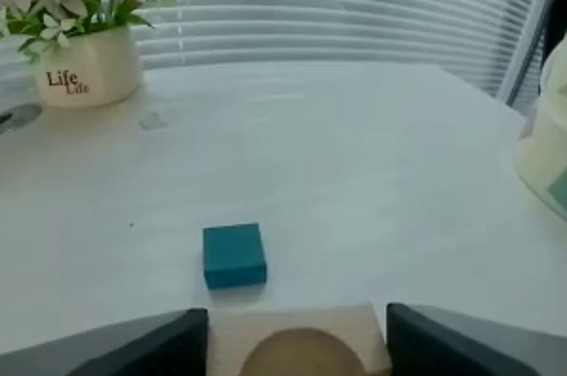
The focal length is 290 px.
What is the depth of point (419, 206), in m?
0.202
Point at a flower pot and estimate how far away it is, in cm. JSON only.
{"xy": [78, 19], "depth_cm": 20.1}
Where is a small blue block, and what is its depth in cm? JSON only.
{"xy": [234, 257], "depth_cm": 13.5}
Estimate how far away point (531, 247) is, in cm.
17.8
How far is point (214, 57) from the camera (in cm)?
40.4
